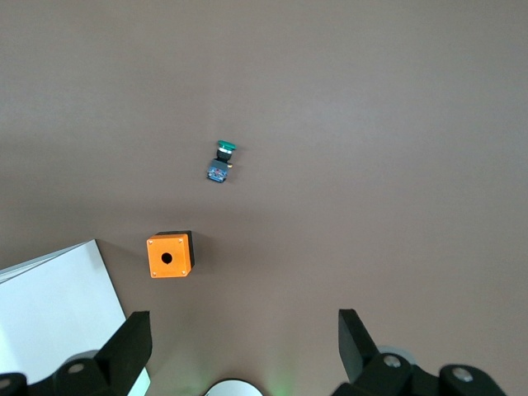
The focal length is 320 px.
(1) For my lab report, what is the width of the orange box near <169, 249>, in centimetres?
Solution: About 8.5 cm.
